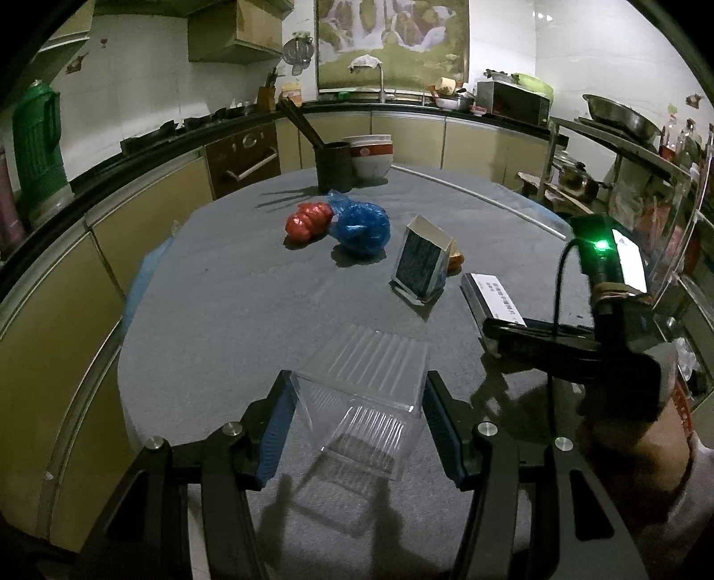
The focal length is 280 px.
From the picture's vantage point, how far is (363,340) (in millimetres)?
117

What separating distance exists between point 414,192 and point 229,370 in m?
0.495

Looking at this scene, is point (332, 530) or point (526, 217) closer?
point (332, 530)

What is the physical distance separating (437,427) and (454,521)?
0.381 ft

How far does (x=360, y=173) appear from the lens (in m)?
0.539

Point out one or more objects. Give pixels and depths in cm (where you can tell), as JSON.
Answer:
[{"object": "chopstick holder", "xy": [335, 167], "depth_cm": 49.6}, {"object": "sink tap", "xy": [382, 77], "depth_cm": 137.5}, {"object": "microwave", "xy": [512, 104], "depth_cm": 115.5}, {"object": "metal basin", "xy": [620, 118]}, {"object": "round grey-covered table", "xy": [232, 312], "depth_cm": 27.5}, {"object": "built-in oven", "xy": [245, 161], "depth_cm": 81.8}]

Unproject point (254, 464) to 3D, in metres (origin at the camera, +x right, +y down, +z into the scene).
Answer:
(-0.027, 0.043, 0.061)

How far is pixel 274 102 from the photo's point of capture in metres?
1.536

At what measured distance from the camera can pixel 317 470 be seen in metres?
0.163

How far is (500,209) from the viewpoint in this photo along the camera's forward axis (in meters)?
0.495

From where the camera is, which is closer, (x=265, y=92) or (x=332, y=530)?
(x=332, y=530)

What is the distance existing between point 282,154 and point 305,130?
3.374 ft

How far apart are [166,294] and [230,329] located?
0.446 ft

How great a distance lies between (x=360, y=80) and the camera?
148.0 cm

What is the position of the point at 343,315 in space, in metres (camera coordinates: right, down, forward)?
(-0.012, 0.010, 0.273)

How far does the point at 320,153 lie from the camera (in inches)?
18.84

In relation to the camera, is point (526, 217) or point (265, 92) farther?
point (265, 92)

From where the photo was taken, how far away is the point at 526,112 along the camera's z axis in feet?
3.814
